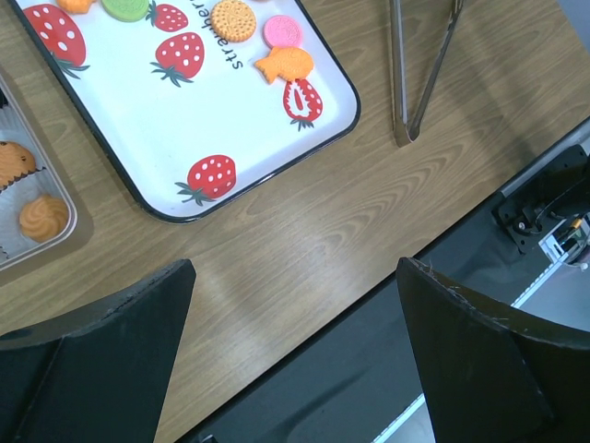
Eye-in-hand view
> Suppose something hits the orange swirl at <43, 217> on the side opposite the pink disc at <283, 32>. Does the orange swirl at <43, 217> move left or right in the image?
Right.
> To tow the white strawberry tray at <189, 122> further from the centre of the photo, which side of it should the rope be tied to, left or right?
Left.
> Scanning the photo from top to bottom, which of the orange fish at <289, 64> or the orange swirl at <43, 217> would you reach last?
The orange swirl.
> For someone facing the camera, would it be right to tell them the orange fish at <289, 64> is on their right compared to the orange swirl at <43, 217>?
No.
